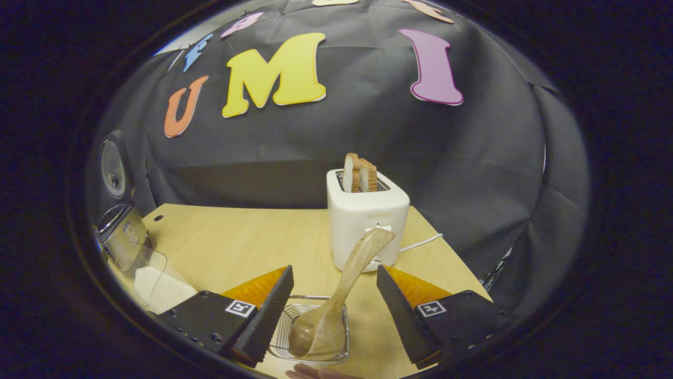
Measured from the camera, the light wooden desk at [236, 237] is 0.400 m away.
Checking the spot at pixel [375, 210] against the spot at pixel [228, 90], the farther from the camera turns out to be the spot at pixel [228, 90].
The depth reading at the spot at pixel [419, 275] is 0.262 m.
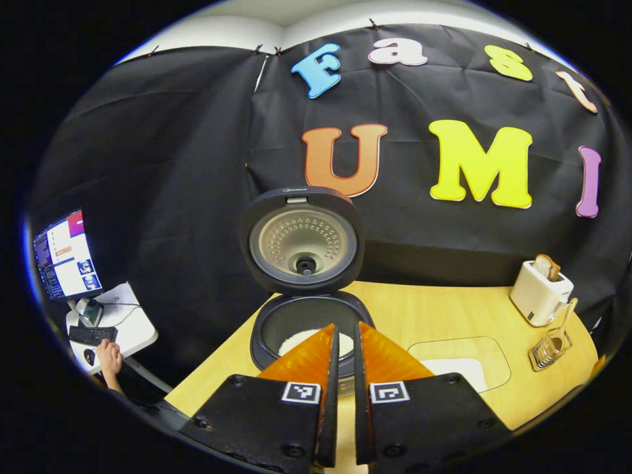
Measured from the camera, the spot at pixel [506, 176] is 0.372 m away.
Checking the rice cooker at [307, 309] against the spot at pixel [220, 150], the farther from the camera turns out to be the spot at pixel [220, 150].
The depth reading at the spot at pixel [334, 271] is 0.411 m.
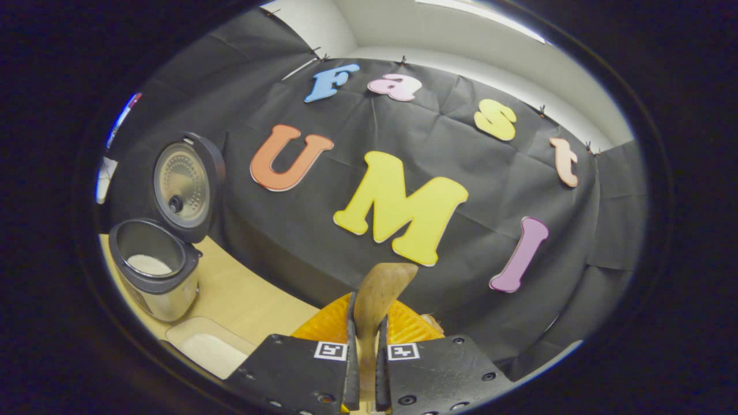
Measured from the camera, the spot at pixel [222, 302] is 0.377 m away.
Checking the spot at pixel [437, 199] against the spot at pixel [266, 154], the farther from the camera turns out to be the spot at pixel [266, 154].
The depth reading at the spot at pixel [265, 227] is 0.640 m.
